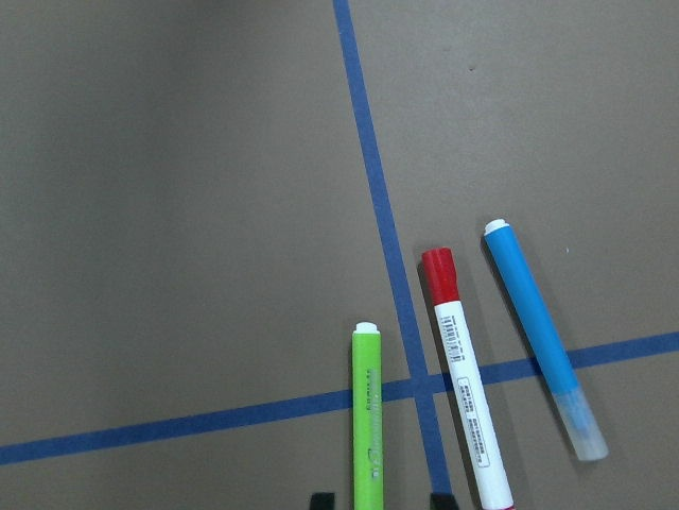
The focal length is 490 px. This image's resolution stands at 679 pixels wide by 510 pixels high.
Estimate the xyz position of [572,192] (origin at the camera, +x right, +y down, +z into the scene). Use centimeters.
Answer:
(13.8, -3.6, 29.0)

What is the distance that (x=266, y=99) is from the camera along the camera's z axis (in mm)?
316

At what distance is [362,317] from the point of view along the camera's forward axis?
280 millimetres

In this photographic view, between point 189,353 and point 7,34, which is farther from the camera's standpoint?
point 7,34

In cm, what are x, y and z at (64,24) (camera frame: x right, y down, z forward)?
(-19.1, -15.8, 33.8)

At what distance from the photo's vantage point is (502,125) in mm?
302

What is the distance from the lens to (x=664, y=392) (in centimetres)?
26.1

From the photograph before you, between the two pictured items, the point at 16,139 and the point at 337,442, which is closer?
the point at 337,442

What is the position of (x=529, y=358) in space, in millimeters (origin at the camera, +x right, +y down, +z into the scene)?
(105, 58, 269)

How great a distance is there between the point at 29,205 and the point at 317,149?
0.186 m

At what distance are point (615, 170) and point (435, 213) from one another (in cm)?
11.1

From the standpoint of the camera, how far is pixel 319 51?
0.321 m

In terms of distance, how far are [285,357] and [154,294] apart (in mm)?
87

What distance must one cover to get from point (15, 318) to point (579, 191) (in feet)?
1.131

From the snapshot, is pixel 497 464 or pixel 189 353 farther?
pixel 189 353

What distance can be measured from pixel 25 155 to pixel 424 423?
0.299 metres

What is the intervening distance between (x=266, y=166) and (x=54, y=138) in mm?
143

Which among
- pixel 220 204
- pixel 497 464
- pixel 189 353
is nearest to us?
pixel 497 464

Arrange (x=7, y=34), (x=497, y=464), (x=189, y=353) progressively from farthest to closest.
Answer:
(x=7, y=34), (x=189, y=353), (x=497, y=464)

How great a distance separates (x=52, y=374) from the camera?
283mm

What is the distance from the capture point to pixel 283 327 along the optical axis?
0.281 m

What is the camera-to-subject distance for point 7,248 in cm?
30.3

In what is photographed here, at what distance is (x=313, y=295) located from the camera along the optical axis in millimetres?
284
